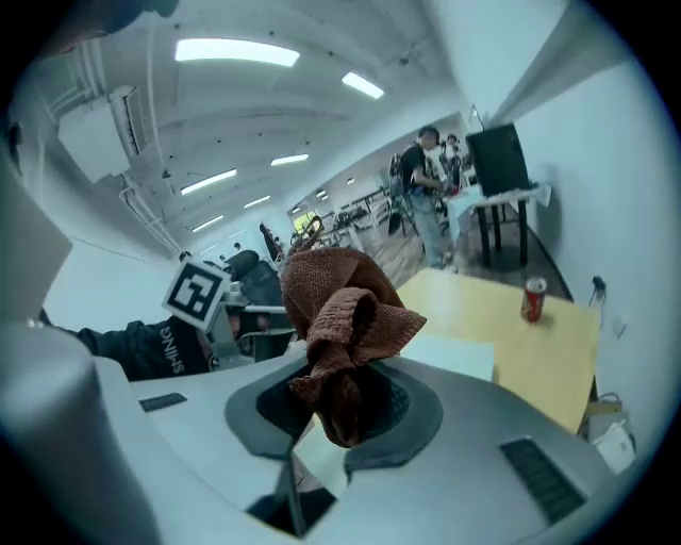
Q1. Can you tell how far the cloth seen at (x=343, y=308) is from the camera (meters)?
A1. roughly 0.082 meters

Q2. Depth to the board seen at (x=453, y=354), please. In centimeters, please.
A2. roughly 24.0 centimeters

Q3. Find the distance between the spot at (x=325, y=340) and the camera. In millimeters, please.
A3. roughly 75 millimeters

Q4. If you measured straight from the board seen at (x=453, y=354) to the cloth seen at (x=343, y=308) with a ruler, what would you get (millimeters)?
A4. roughly 298 millimeters

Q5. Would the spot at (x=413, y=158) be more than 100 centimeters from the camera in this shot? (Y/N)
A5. Y

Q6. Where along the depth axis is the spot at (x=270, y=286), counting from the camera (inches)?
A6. roughly 51.9 inches

